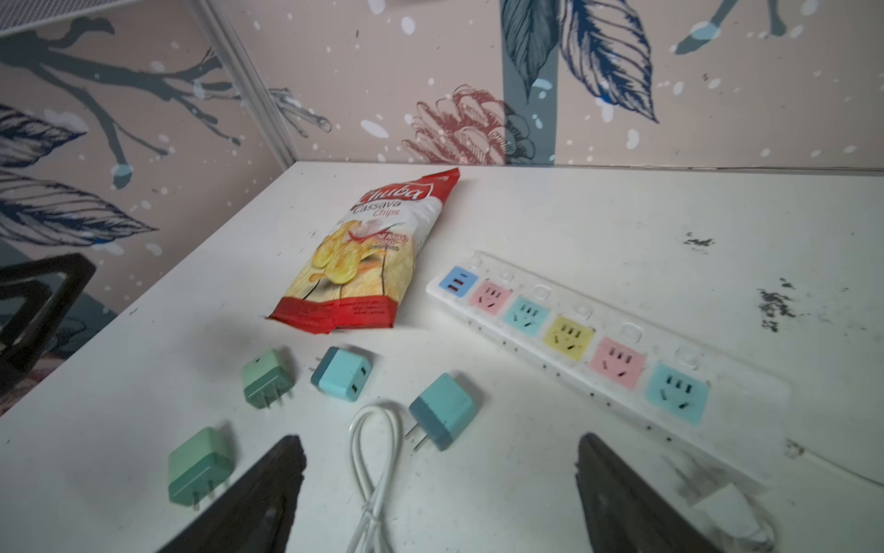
If this image were projected onto a thin screen and watched from behind the screen, would the green plug @ <268, 381> appear to the right or left of the long power strip @ <698, 400>?
Right

Suppose the robot picks up the long power strip @ <698, 400>, then the teal plug @ <342, 373>. Which way does its hand move between the picks, right or left?
Left

Would the green plug @ <268, 381> be cut away before the middle if you cropped the photo bit by bit from its right side?
No

